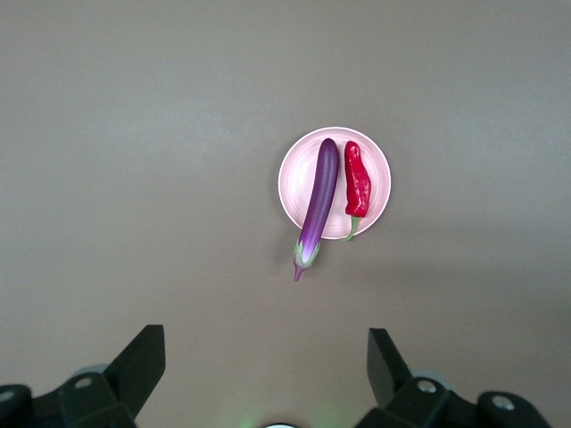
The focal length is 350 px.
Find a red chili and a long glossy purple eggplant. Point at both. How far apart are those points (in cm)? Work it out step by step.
Red chili: at (355, 173), depth ≈ 59.1 cm
Long glossy purple eggplant: at (306, 250), depth ≈ 57.9 cm
Gap across the image ≈ 15.5 cm
Depth gap = 59.1 - 57.9 = 1.2 cm
Straight-line distance = √(gap across the image² + depth gap²) = √(15.5² + 1.2²) = 15.5 cm
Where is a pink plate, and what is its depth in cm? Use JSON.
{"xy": [298, 165], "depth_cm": 62.5}
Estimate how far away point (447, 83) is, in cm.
60.4
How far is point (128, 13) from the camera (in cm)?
61.5
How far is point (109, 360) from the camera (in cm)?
70.6
